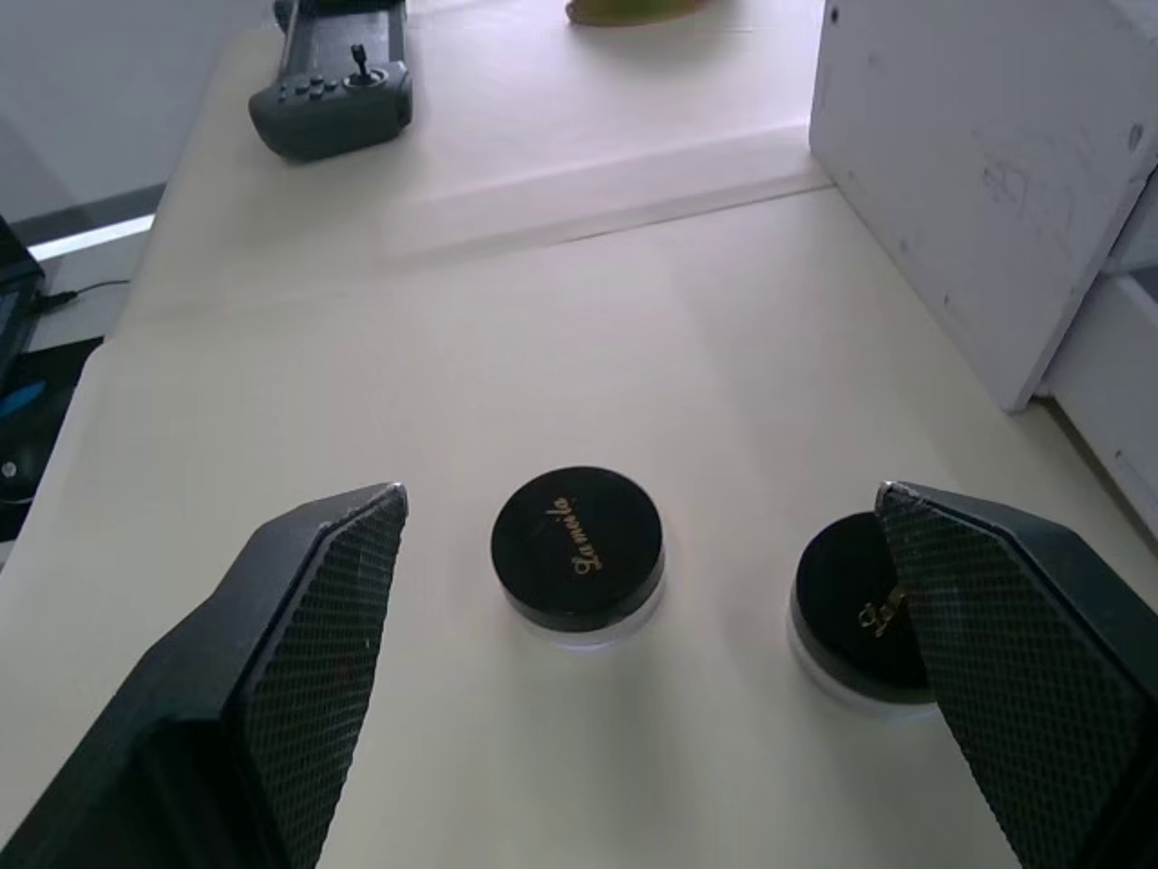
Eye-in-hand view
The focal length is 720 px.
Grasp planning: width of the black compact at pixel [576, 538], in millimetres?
48 millimetres
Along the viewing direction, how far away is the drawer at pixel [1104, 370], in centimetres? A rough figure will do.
21 centimetres
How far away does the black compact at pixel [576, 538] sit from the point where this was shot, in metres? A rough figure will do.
0.20 metres
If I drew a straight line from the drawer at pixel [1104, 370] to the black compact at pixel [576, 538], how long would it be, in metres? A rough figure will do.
0.17 metres
